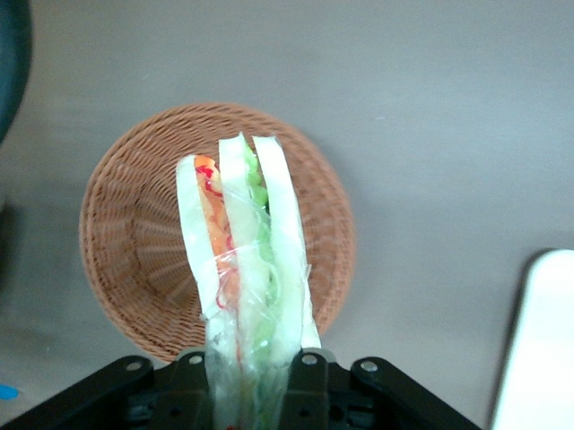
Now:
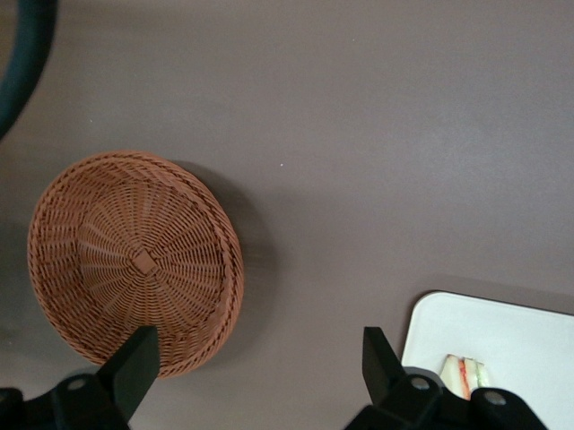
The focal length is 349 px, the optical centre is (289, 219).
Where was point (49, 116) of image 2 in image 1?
[92, 74]
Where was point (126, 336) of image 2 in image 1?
[198, 329]
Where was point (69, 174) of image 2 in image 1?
[134, 135]
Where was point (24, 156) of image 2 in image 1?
[61, 124]
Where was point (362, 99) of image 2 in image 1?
[472, 40]
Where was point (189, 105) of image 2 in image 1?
[269, 53]
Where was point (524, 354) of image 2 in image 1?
out of view
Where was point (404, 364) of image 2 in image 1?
[516, 332]
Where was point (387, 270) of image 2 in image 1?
[497, 230]
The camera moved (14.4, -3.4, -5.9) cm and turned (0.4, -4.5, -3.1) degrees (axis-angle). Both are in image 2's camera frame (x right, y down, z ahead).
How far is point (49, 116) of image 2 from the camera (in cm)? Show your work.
Match in image 1: (92, 74)
Lens distortion: small
Without the rotation = (92, 74) rotated by (-0.4, 4.5, 3.1) degrees = (135, 73)
Shift in x = 135 − 49 = 86 px
Pixels from centre = 135 − 289 = -154 px
Depth = (focal length × move right − pixels from centre × move ahead) / shift = (349 × 14.4 − (-154) × (-5.9)) / 86 = (5025.6 − 908.6) / 86 = 4117 / 86 = 47.9 cm
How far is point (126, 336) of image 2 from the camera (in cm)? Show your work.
Match in image 1: (198, 329)
Lens distortion: small
Without the rotation = (198, 329) rotated by (-0.4, 4.5, 3.1) degrees = (221, 325)
Shift in x = 221 − 126 = 95 px
Pixels from centre = 221 − 289 = -68 px
Depth = (focal length × move right − pixels from centre × move ahead) / shift = (349 × 14.4 − (-68) × (-5.9)) / 95 = (5025.6 − 401.2) / 95 = 4624.4 / 95 = 48.7 cm
